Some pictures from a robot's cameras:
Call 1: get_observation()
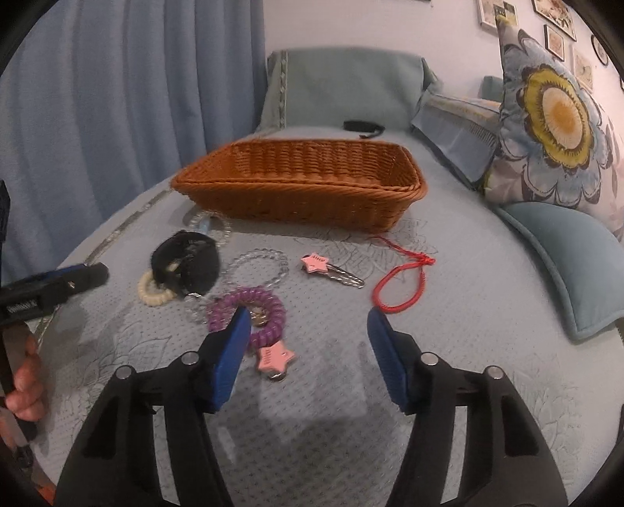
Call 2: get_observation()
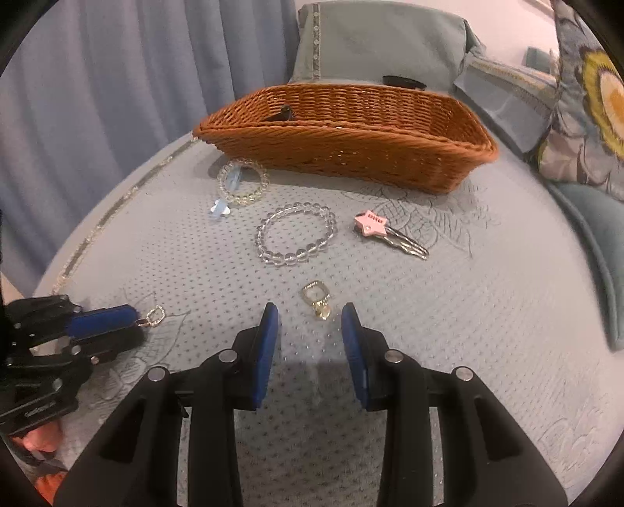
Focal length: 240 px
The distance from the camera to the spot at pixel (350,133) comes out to 15.2 cm.
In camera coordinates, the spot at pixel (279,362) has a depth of 11.4 cm.
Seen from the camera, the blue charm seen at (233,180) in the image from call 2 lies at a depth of 21.5 cm.
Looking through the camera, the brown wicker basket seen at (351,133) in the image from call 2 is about 15.2 cm away.
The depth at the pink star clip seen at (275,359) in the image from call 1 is 13.4 cm.
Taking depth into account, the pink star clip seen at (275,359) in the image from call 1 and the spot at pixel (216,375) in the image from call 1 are 7.2 cm apart.
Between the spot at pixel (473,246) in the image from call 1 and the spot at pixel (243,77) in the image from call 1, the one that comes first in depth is the spot at pixel (473,246) in the image from call 1.
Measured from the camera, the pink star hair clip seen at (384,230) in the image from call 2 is 15.4 cm away.
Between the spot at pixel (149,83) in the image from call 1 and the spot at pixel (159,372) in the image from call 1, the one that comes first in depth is the spot at pixel (159,372) in the image from call 1.
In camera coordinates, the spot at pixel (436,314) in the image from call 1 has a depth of 16.6 cm.
